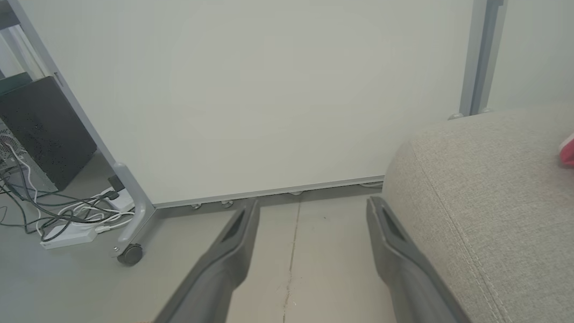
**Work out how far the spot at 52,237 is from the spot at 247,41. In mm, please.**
959 mm.

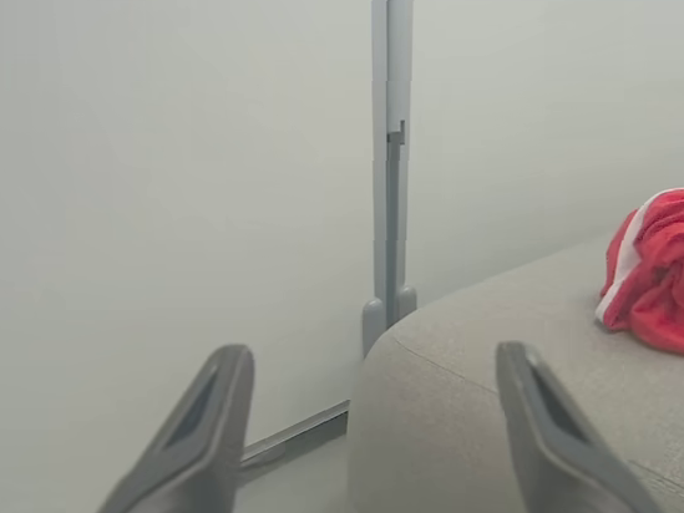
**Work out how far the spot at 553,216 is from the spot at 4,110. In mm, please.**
974 mm.

